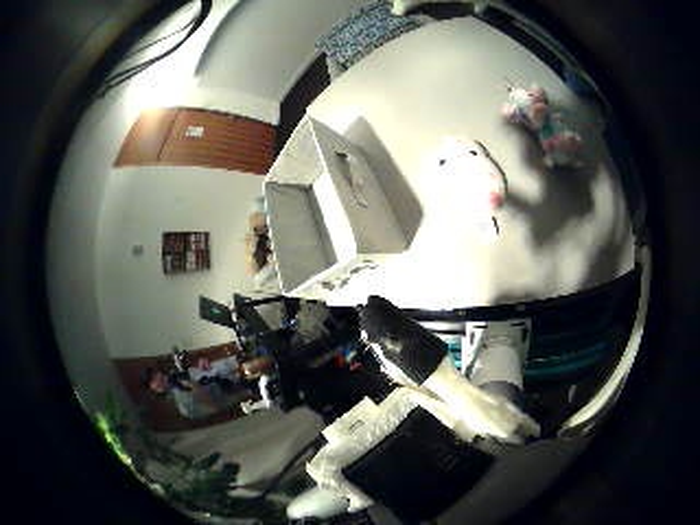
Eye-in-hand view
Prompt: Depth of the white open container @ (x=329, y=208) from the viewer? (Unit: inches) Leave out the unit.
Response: 18

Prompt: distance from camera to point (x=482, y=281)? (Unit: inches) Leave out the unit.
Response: 9

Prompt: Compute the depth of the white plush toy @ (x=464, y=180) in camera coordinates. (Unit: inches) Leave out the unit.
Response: 6

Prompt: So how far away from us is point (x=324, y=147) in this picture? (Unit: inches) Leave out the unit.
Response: 10

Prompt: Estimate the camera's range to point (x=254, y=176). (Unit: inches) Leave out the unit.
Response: 95

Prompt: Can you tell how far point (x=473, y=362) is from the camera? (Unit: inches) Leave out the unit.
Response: 10

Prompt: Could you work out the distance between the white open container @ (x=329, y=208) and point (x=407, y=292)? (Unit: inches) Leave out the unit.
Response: 12

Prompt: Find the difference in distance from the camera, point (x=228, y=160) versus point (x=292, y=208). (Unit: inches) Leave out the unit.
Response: 63

